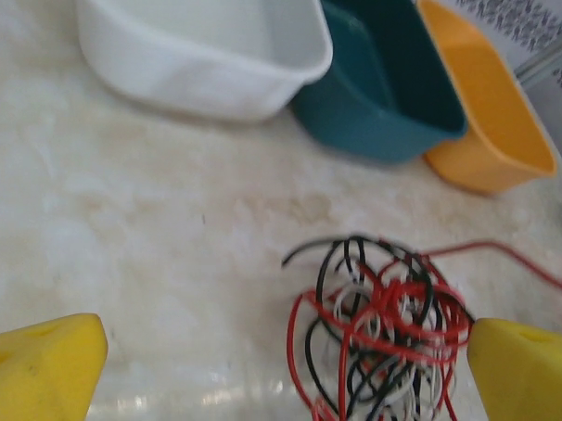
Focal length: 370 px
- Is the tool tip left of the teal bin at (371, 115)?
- yes
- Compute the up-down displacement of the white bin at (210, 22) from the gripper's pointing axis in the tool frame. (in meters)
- 0.07 meters up
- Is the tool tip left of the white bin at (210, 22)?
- no
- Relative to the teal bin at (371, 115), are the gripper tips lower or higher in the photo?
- lower
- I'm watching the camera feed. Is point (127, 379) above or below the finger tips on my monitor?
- below
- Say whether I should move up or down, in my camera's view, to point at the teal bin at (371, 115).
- up
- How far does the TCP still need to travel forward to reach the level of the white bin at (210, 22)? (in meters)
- 0.27 meters
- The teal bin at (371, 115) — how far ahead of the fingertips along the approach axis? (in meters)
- 0.19 meters
